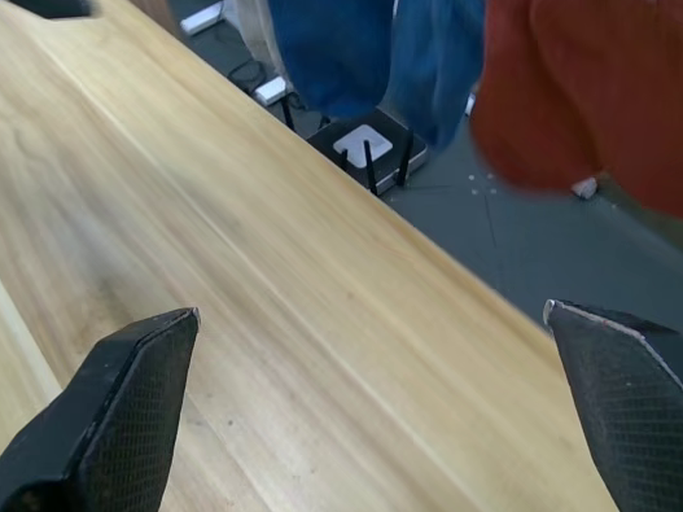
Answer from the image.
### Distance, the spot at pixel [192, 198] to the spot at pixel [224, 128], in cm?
roughly 7.5 centimetres

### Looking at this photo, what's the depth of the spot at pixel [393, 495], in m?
Roughly 0.266 metres.

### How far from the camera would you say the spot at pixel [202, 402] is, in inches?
I'd estimate 11.8 inches.

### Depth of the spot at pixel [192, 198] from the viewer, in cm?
Depth: 38.6 centimetres.

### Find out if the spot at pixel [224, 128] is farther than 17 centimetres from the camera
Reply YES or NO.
YES

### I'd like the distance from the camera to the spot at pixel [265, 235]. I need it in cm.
That's 36.5 centimetres.

